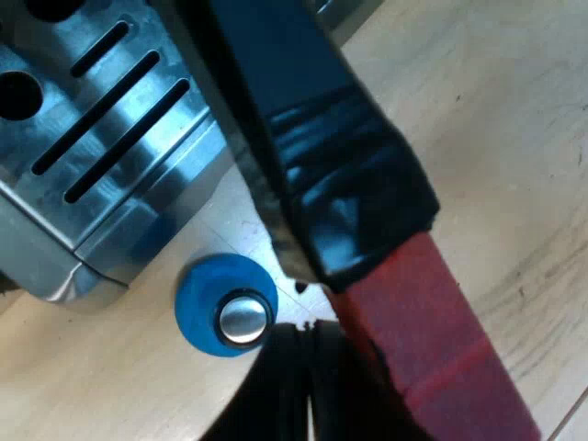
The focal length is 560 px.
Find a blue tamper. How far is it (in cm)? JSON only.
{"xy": [224, 308], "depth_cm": 20.8}
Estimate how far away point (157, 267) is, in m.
0.266
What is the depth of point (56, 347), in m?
0.255
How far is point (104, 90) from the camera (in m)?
0.211
